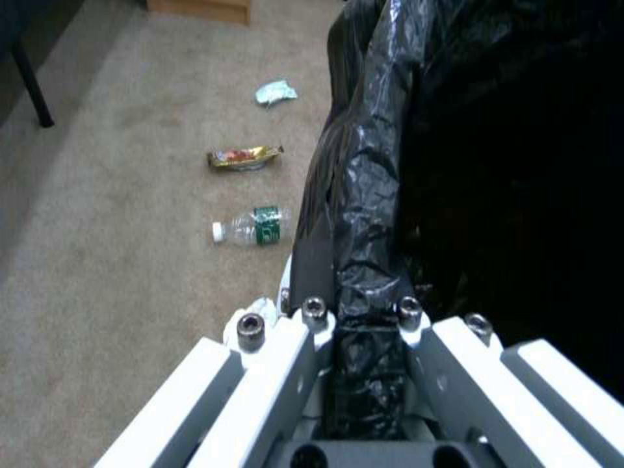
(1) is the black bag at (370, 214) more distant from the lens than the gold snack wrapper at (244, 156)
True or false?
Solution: false
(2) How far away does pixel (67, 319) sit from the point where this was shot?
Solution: 56.0 cm
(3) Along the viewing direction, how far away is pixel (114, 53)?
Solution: 100.2 cm
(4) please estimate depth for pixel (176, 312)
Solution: 60.6 cm
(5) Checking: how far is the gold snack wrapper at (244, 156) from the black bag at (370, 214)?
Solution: 77.5 cm
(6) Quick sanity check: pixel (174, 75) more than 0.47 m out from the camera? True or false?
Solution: true
